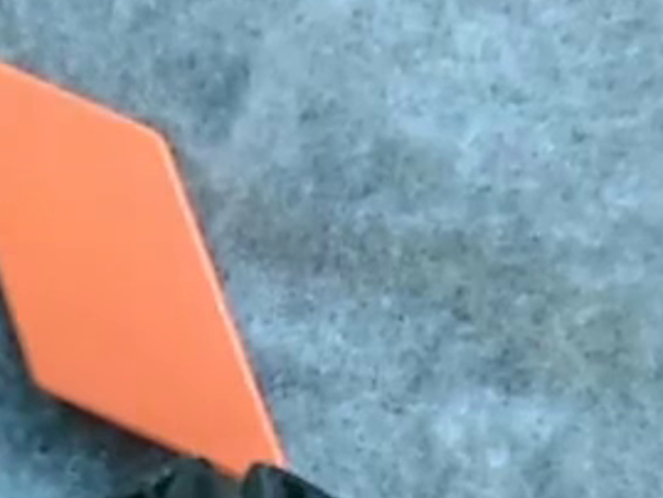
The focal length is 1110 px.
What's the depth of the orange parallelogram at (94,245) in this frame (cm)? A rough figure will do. 13
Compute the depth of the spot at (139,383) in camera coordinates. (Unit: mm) 133
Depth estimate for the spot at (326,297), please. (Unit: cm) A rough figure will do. 15
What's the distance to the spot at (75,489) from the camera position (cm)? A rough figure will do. 14
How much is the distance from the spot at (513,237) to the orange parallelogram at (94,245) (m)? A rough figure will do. 0.06
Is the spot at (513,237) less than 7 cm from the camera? No
